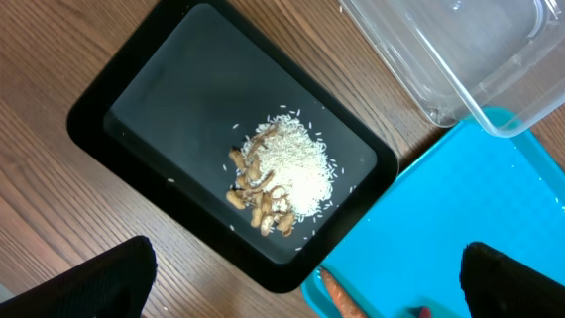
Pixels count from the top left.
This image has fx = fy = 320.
Measure the width of the black tray from the image. Tell me briefly. Answer: Best guess: 193 mm.
How far from the camera would you say the black tray is? Tell me briefly. Answer: Close to 324 mm.
What is the longest measurement of the black tray? Tell me briefly. Answer: It's 271 mm long.
